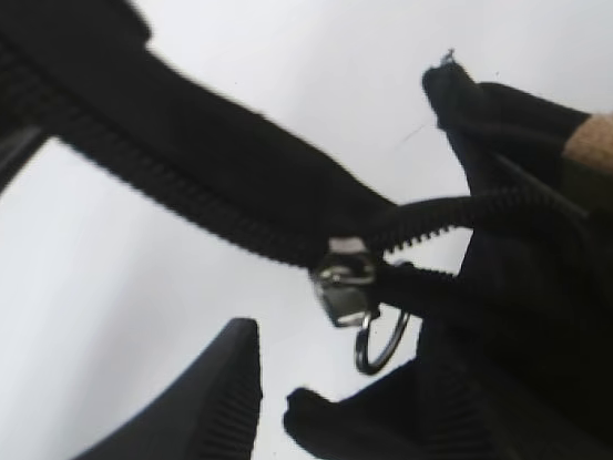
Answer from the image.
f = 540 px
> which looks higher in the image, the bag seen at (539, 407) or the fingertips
the fingertips
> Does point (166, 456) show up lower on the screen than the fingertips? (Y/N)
Y
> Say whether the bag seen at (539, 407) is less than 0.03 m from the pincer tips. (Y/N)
N
